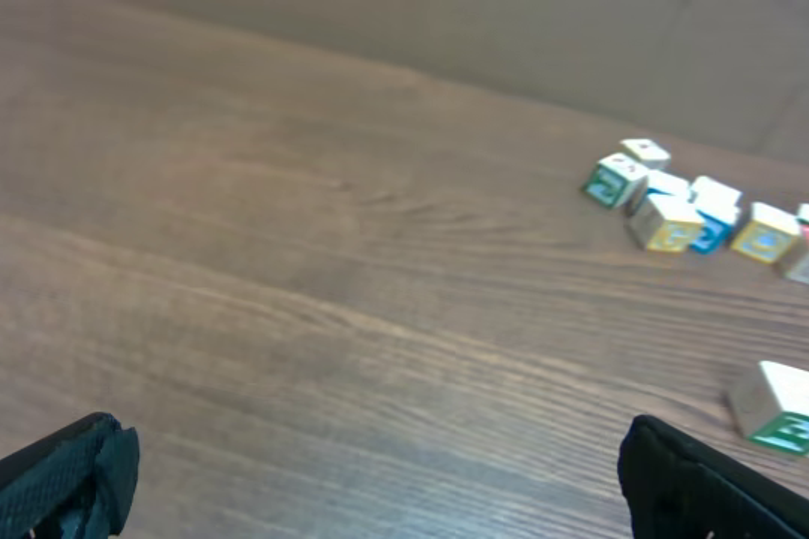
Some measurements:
The remaining forward travel before the fingers are even with the yellow cube located at (770, 232) is 26.4 cm.
The remaining forward travel before the fingers are even with the white cube located at (784, 399) is 11.4 cm.
To line the gripper up with the white cube located at (784, 399), it needs to move 20.8 cm to the right.
To reach the yellow cube located at (770, 232), the hand has to go right.
